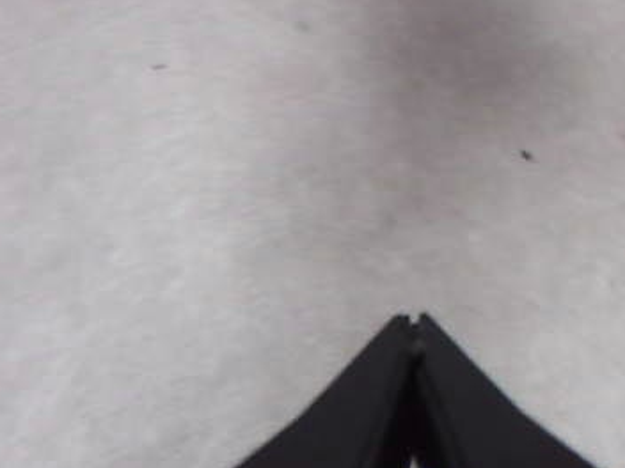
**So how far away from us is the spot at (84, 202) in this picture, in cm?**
The depth is 39.9 centimetres.

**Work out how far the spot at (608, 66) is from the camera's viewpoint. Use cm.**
34.8 centimetres, roughly.

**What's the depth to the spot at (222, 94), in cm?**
About 39.1 centimetres.

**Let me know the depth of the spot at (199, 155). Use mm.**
Close to 389 millimetres.

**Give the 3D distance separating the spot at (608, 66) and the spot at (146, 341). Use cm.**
About 24.3 centimetres apart.

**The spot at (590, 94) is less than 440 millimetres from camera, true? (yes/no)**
yes

